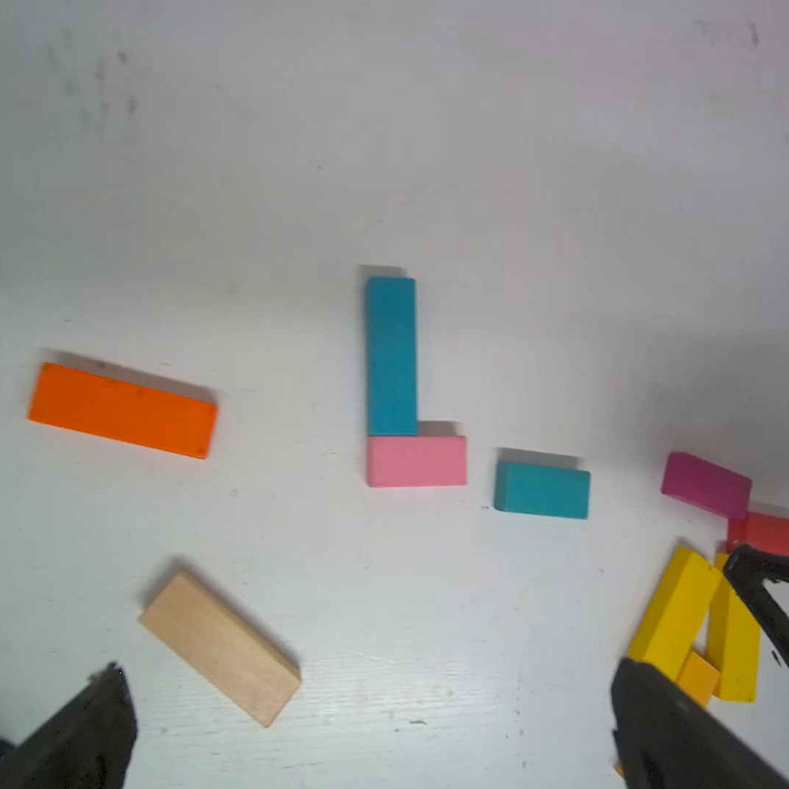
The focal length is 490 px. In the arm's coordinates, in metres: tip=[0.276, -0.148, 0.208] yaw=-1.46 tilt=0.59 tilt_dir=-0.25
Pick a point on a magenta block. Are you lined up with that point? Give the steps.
Magenta block: pixel (697, 482)
Going straight down, the gripper lands at: (302, 532)
Offset right in the image ≈ 0.267 m
Offset up in the image ≈ 0.024 m
Image right, in the arm's axes = (cos(yaw), sin(yaw)) = (cos(-1.46), sin(-1.46)) = (0.111, -0.994)
Image up, in the arm's axes = (-sin(yaw), cos(yaw)) = (0.994, 0.111)
Move = offset right × image right + offset up × image up = 0.267 × (0.111, -0.994) + 0.024 × (0.994, 0.111) = (0.053, -0.263) m
Goal = tip + move = (0.276, -0.148) + (0.053, -0.263) = (0.329, -0.411) m
Distance to move = √(0.053² + (-0.263)²) = 0.268 m
Lined up (within 0.02 m)? 0.268 ≥ 0.02, so no
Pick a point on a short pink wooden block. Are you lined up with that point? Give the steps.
Short pink wooden block: pixel (410, 461)
Going straight down, the gripper lands at: (302, 532)
Offset right in the image ≈ 0.062 m
Offset up in the image ≈ 0.038 m
Image right, in the arm's axes = (cos(yaw), sin(yaw)) = (cos(-1.46), sin(-1.46)) = (0.111, -0.994)
Image up, in the arm's axes = (-sin(yaw), cos(yaw)) = (0.994, 0.111)
Move = offset right × image right + offset up × image up = 0.062 × (0.111, -0.994) + 0.038 × (0.994, 0.111) = (0.045, -0.057) m
Goal = tip + move = (0.276, -0.148) + (0.045, -0.057) = (0.321, -0.205) m
Distance to move = √(0.045² + (-0.057)²) = 0.073 m
Lined up (within 0.02 m)? 0.073 ≥ 0.02, so no
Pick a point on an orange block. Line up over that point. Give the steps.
Orange block: pixel (88, 403)
Going straight down, the gripper lands at: (302, 532)
Offset right in the image ≈ -0.113 m
Offset up in the image ≈ 0.068 m
Image right, in the arm's axes = (cos(yaw), sin(yaw)) = (cos(-1.46), sin(-1.46)) = (0.111, -0.994)
Image up, in the arm's axes = (-sin(yaw), cos(yaw)) = (0.994, 0.111)
Move = offset right × image right + offset up × image up = -0.113 × (0.111, -0.994) + 0.068 × (0.994, 0.111) = (0.055, 0.120) m
Goal = tip + move = (0.276, -0.148) + (0.055, 0.120) = (0.331, -0.028) m
Distance to move = √(0.055² + 0.120²) = 0.132 m
Lined up to begin with (within 0.02 m)? 0.132 ≥ 0.02, so no
